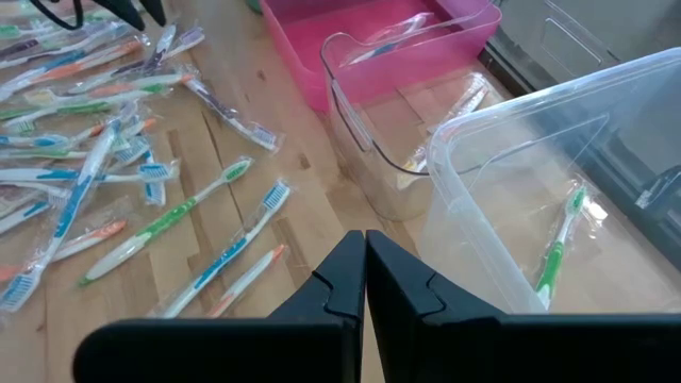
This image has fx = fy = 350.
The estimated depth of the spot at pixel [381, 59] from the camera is 14.5 in.
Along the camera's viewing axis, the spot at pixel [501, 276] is 7.1 in out.
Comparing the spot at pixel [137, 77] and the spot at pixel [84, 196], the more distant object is the spot at pixel [137, 77].
